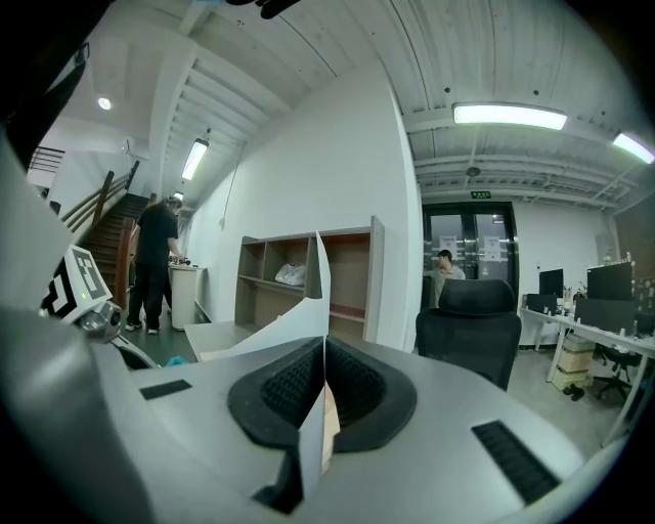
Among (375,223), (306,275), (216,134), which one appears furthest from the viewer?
(216,134)

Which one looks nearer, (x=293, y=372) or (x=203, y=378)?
(x=203, y=378)

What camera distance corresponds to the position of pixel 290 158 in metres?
1.016

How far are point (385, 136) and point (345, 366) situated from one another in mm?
900

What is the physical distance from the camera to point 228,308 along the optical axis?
1.310 meters

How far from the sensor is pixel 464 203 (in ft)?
7.760

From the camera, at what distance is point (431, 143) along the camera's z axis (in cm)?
150.1

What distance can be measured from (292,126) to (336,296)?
1480 millimetres

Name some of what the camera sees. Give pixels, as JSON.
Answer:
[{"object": "paper", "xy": [312, 307]}]

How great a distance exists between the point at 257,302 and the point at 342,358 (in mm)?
1080

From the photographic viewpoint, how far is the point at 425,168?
1.880m

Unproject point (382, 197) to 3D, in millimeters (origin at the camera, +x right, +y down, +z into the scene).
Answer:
(230, -272, 593)

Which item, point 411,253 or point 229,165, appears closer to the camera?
point 411,253

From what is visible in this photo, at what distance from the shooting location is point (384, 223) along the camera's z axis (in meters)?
0.579

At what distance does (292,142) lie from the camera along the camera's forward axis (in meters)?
1.045

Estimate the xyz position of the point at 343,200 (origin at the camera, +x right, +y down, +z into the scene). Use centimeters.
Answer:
(7.8, -29.6, 69.8)

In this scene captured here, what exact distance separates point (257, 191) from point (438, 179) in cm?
284.0

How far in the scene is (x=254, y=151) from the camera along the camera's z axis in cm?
149.2
